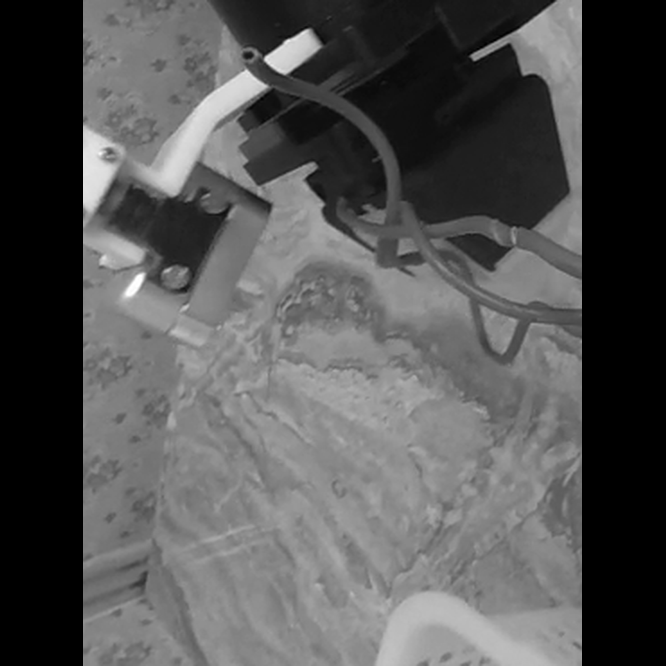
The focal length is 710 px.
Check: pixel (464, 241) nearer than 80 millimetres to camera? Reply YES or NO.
NO

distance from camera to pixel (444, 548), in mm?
437

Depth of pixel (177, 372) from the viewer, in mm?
664

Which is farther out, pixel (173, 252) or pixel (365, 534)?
pixel (365, 534)

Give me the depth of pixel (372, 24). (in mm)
142

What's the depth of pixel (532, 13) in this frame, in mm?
160

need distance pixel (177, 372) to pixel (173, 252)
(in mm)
520

